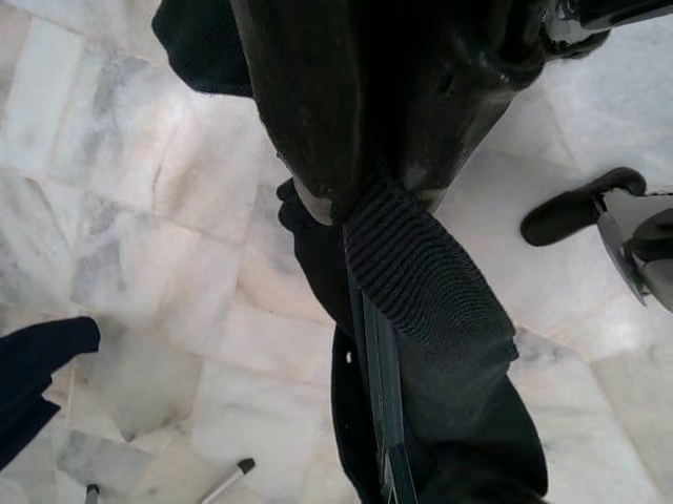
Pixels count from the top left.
Camera distance of the spot at (140, 303) (inches)? -> 36.2
How far from the camera would you say the spot at (131, 50) is (inches)? -> 30.2
Judging by depth only, is the spot at (388, 295) nearer to the viewer than the spot at (584, 366)? (Y/N) -> Y
